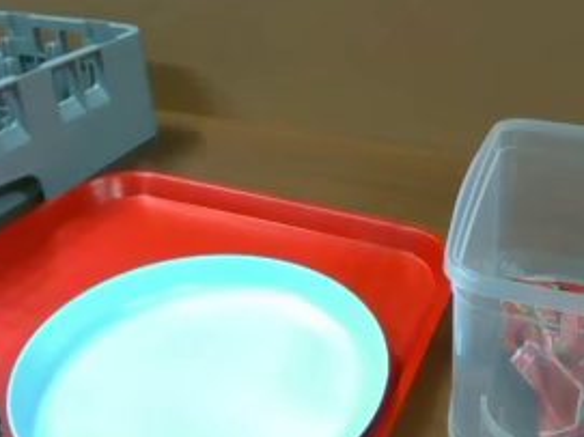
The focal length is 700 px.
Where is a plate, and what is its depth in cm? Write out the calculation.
Pixel: (199, 379)
Edges: (9, 390), (384, 390)
Size in pixels = 384 - 9 = 375 px
Real size: about 17.8 cm
Depth = focal length * real size / size in pixels = 700 * 17.8 / 375 = 33.2 cm
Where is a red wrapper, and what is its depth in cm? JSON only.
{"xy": [548, 343], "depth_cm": 27.5}
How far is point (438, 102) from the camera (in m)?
0.62
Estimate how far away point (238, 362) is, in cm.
37.3
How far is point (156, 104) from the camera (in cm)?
72.7
